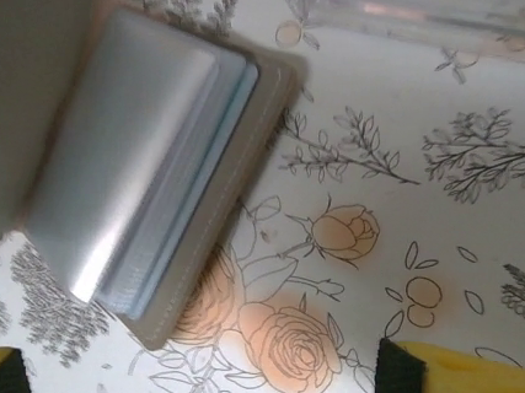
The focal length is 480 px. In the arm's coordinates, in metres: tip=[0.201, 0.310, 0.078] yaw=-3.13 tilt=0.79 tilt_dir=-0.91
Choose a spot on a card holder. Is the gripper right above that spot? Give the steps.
Card holder: at (133, 161)
Spot straight below the gripper: (305, 328)
Error right in the image: about -0.050 m
Error up in the image: about 0.054 m
Image right, in the arm's axes = (cos(yaw), sin(yaw)) = (cos(-3.13), sin(-3.13)) = (-1.000, -0.012)
Image up, in the arm's axes = (-sin(yaw), cos(yaw)) = (0.012, -1.000)
Move = error right * image right + error up * image up = -0.050 * (-1.000, -0.012) + 0.054 * (0.012, -1.000) = (0.051, -0.053) m
New position = tip + move = (0.201, 0.310) + (0.051, -0.053) = (0.252, 0.257) m
Length of the move = sqrt(0.051^2 + (-0.053)^2) = 0.074 m
Lined up (within 0.02 m)? 0.074 >= 0.02, so no
